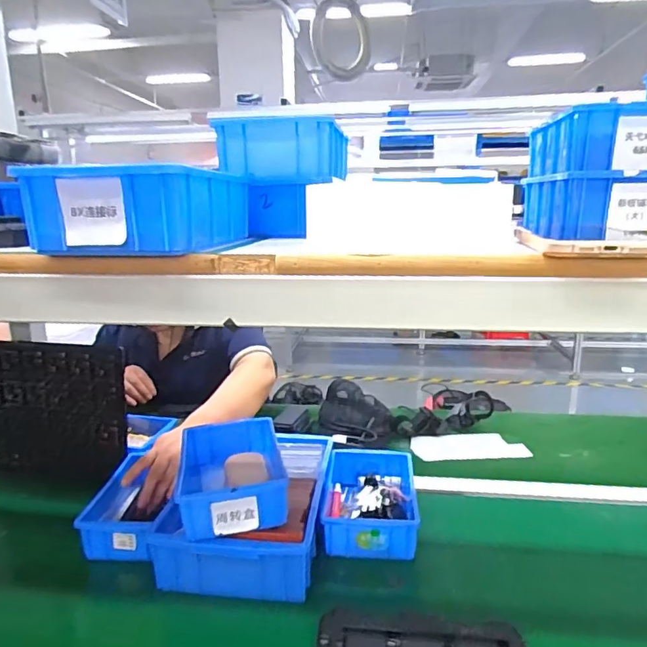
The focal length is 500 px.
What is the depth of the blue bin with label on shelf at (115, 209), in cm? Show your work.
Edge pixels: (22, 209), (248, 209)
Physical size ≈ 20.1 cm
Apparent size = 248 - 22 = 226 px
Distance from the camera = focal length × physical size / apparent size = 500 × 20.1 / 226 = 44.5 cm
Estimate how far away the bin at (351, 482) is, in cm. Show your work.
Edge pixels: (370, 449), (370, 559)
Physical size ≈ 17.0 cm
Apparent size = 559 - 449 = 110 px
Distance from the camera = focal length × physical size / apparent size = 500 × 17.0 / 110 = 77.3 cm
